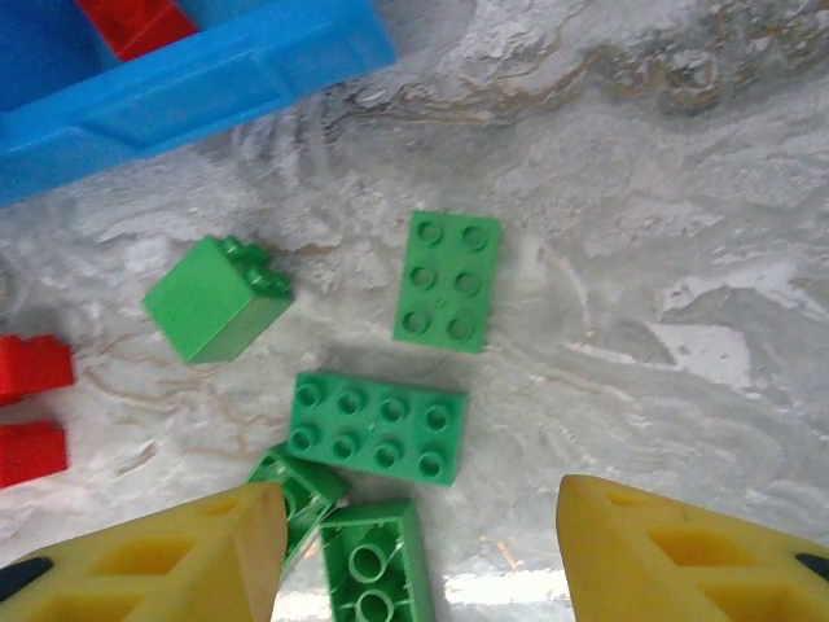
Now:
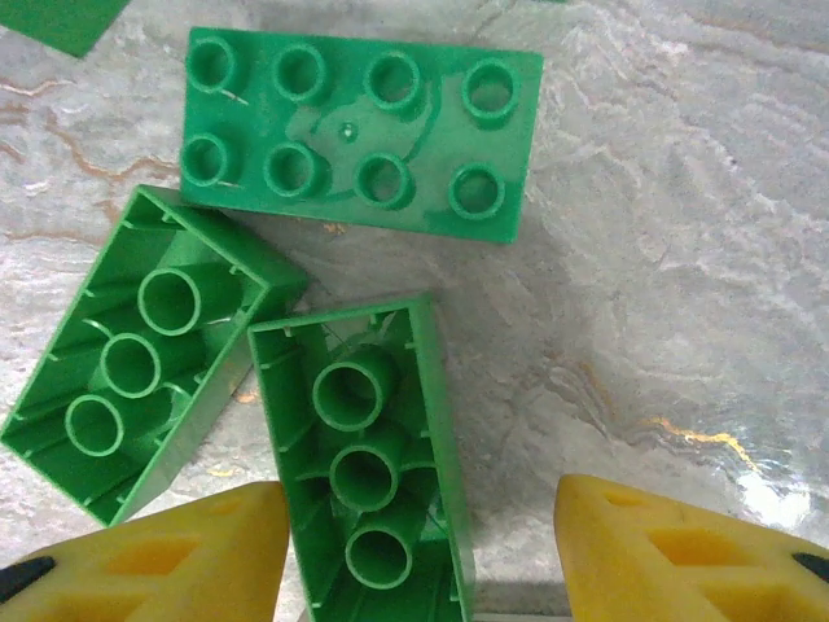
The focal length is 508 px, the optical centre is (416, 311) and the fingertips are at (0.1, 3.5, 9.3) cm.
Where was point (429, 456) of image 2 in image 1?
[409, 598]
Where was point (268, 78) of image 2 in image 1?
[334, 403]
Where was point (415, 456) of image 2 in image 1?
[401, 597]
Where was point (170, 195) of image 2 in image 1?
[280, 449]
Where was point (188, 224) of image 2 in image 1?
[290, 466]
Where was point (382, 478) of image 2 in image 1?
[384, 610]
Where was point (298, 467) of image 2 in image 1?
[341, 600]
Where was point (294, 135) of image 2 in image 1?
[345, 428]
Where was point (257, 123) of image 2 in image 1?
[327, 423]
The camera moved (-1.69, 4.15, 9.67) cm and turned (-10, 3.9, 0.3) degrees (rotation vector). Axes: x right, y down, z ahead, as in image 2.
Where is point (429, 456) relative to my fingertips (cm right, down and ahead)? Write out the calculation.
In image 1: (409, 598)
Lens distortion: small
Without the rotation = (409, 598) rotated by (10, -3.9, -0.3) degrees = (377, 491)
Disparity in x = 377 - 429 = -52 px
Pixels from centre = 377 - 416 = -39 px
Depth = (focal length · move right - pixels from centre · move ahead) / disparity = (508 · (-1.69) - (-39) · 9.67) / (-52) = (-858.52 - (-377.13)) / (-52) = -481.39 / (-52) = 9.3 cm
Right of the camera = (x - centre x) · depth / focal length = (429 - 416) · 9.3 / 508 = 0.2 cm
Down from the camera = (y - centre y) · depth / focal length = (456 - 311) · 9.3 / 508 = 2.7 cm
Offset = (right, down, depth) - fingertips = (0.2, 2.7, 9.3) - (0.1, 3.5, 9.3) = (0.1, -0.8, 0.0) cm
Between the fingers? yes
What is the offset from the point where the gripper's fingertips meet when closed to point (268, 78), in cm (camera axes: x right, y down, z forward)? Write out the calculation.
In image 1: (334, 403)
Lens distortion: small
Without the rotation = (334, 403) rotated by (10, -3.9, -0.3) degrees = (300, 314)
Disparity in y = 314 - 78 = 236 px
Pixels from centre = 314 - 311 = 3 px
Depth = (focal length · move down - pixels from centre · move ahead) / disparity = (508 · 4.15 - 3 · 9.67) / 236 = (2108.2 - 29.01) / 236 = 2079.19 / 236 = 8.8 cm
Right of the camera = (x - centre x) · depth / focal length = (268 - 416) · 8.8 / 508 = -2.6 cm
Down from the camera = (y - centre y) · depth / focal length = (78 - 311) · 8.8 / 508 = -4.0 cm
Offset = (right, down, depth) - fingertips = (-2.6, -4.0, 8.8) - (0.1, 3.5, 9.3) = (-2.7, -7.5, -0.5) cm
Between the fingers? no
